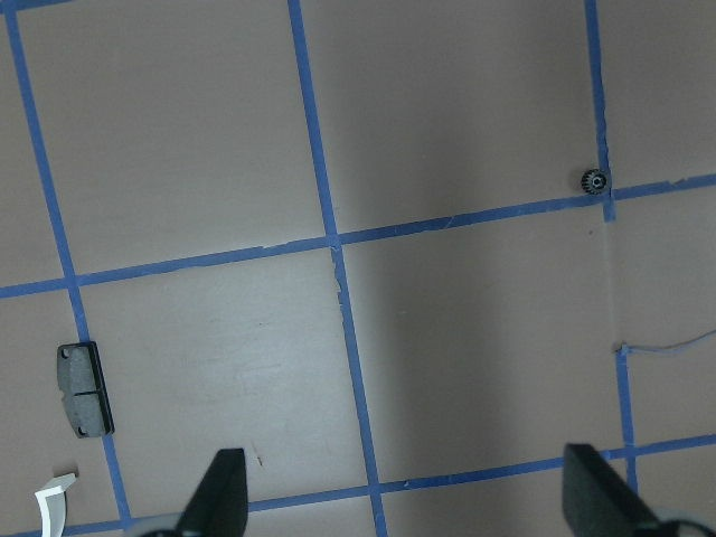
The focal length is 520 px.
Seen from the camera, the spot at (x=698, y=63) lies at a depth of 17.2 in.
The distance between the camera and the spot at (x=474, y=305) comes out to 18.4 in.
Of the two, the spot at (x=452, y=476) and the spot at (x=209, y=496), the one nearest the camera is the spot at (x=209, y=496).
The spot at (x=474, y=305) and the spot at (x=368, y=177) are 5.9 in apart.
